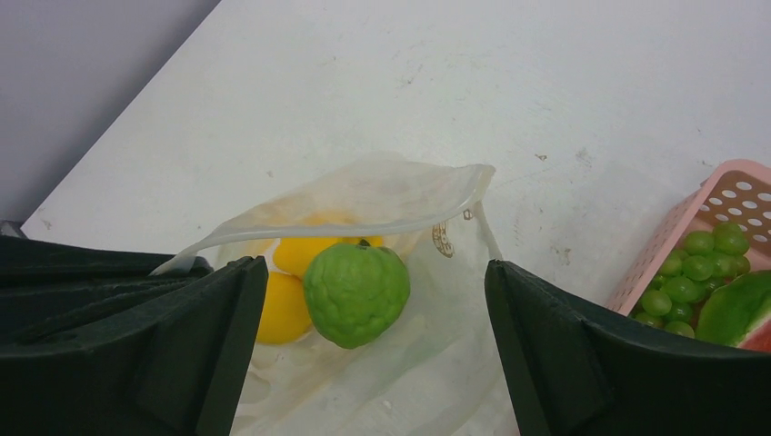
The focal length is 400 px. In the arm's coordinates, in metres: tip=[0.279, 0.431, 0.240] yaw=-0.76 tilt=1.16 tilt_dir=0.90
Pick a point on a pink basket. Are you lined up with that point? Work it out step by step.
Pink basket: at (732, 199)
Going straight down, the gripper lands at: (427, 304)
Offset right in the picture ≈ 0.238 m
Offset up in the picture ≈ 0.070 m
Picture right, in the arm's axes = (cos(yaw), sin(yaw)) = (cos(-0.76), sin(-0.76)) = (0.725, -0.689)
Picture up, in the arm's axes = (-sin(yaw), cos(yaw)) = (0.689, 0.725)
Move = offset right * picture right + offset up * picture up = 0.238 * (0.725, -0.689) + 0.070 * (0.689, 0.725) = (0.221, -0.113) m
New position = tip + move = (0.279, 0.431) + (0.221, -0.113) = (0.500, 0.318) m
Length of the move = sqrt(0.221^2 + (-0.113)^2) = 0.248 m
Lined up (within 0.02 m)? 0.248 >= 0.02, so no
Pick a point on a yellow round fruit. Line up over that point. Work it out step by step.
Yellow round fruit: at (285, 320)
Going straight down, the gripper lands at: (427, 304)
Offset right in the picture ≈ -0.114 m
Offset up in the picture ≈ -0.016 m
Picture right, in the arm's axes = (cos(yaw), sin(yaw)) = (cos(-0.76), sin(-0.76)) = (0.725, -0.689)
Picture up, in the arm's axes = (-sin(yaw), cos(yaw)) = (0.689, 0.725)
Move = offset right * picture right + offset up * picture up = -0.114 * (0.725, -0.689) + (-0.016) * (0.689, 0.725) = (-0.094, 0.067) m
New position = tip + move = (0.279, 0.431) + (-0.094, 0.067) = (0.185, 0.498) m
Length of the move = sqrt((-0.094)^2 + 0.067^2) = 0.115 m
Lined up already (within 0.02 m)? 0.115 >= 0.02, so no
